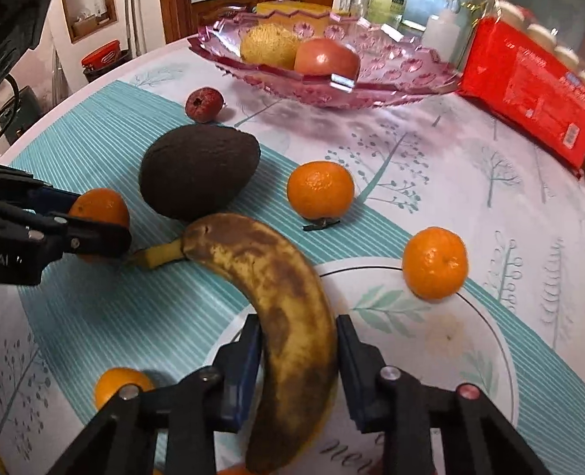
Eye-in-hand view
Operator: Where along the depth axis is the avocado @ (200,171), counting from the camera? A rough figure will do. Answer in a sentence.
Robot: Along the camera's viewing axis, the avocado @ (200,171) is 13 centimeters out.
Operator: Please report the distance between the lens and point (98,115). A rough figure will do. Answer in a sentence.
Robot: The camera sees point (98,115) at a depth of 24 centimeters.
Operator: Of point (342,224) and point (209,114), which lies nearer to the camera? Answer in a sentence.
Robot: Measured from the camera, the closer of point (342,224) and point (209,114) is point (342,224).
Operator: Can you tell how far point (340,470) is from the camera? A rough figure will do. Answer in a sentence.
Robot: The range from the camera to point (340,470) is 10 centimeters.
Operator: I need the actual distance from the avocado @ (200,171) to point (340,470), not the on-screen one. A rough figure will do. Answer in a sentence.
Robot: From the avocado @ (200,171) to point (340,470) it is 17 centimeters.
